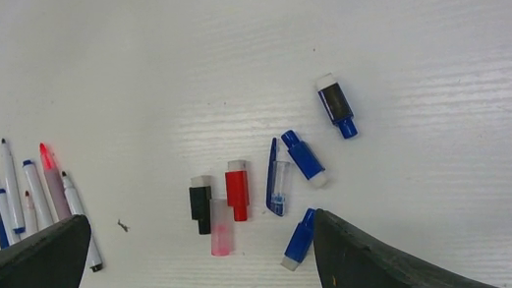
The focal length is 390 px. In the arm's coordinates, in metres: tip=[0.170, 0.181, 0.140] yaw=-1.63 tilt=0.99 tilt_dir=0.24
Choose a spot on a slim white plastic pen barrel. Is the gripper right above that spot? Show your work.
Slim white plastic pen barrel: at (44, 216)
Where the gripper would land: (277, 210)
Error right in the picture ≈ -0.201 m
Error up in the picture ≈ -0.007 m
Picture right, in the arm's axes = (cos(yaw), sin(yaw)) = (cos(-1.63), sin(-1.63)) = (-0.059, -0.998)
Picture up, in the arm's axes = (-sin(yaw), cos(yaw)) = (0.998, -0.059)
Move = error right × picture right + error up × picture up = -0.201 × (-0.059, -0.998) + (-0.007) × (0.998, -0.059) = (0.005, 0.201) m
Target = tip + move = (0.170, 0.181) + (0.005, 0.201) = (0.175, 0.382) m
Length of the move = √(0.005² + 0.201²) = 0.201 m
Lined up (within 0.02 m)? 0.201 ≥ 0.02, so no
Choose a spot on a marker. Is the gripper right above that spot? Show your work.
Marker: at (7, 157)
Where the gripper would land: (277, 210)
Error right in the picture ≈ -0.247 m
Error up in the picture ≈ 0.046 m
Picture right, in the arm's axes = (cos(yaw), sin(yaw)) = (cos(-1.63), sin(-1.63)) = (-0.059, -0.998)
Picture up, in the arm's axes = (-sin(yaw), cos(yaw)) = (0.998, -0.059)
Move = error right × picture right + error up × picture up = -0.247 × (-0.059, -0.998) + 0.046 × (0.998, -0.059) = (0.060, 0.244) m
Target = tip + move = (0.170, 0.181) + (0.060, 0.244) = (0.230, 0.425) m
Length of the move = √(0.060² + 0.244²) = 0.251 m
Lined up (within 0.02 m)? 0.251 ≥ 0.02, so no
